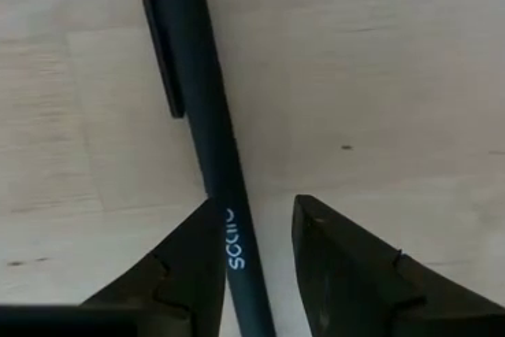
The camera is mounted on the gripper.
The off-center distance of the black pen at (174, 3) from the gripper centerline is 0.017 metres to the left.
